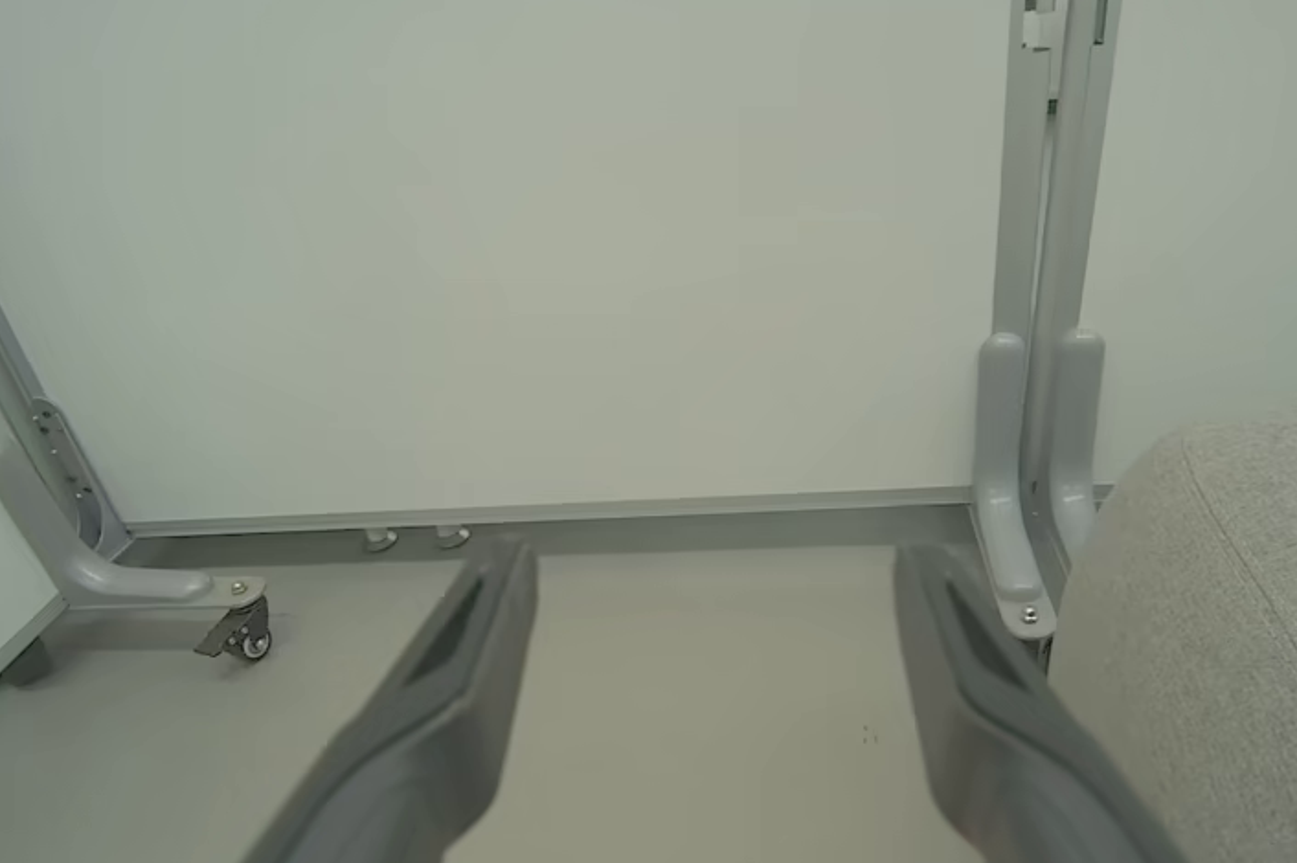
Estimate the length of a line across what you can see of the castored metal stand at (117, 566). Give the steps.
Real span ≈ 27.9 cm
Edge pixels: (3, 503), (268, 649)
Span in the image = √((268 − 3)² + (649 − 503)²) = 303 px
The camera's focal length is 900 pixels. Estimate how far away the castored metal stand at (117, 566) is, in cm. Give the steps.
Depth = focal length × real span / span in the image = 900 × 27.9 / 303 = 82.9 cm
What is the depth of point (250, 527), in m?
1.005
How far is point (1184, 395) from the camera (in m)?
0.803
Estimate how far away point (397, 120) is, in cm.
75.2
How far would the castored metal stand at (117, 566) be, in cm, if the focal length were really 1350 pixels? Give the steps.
Depth = focal length × real span / span in the image = 1350 × 27.9 / 303 = 124.3 cm
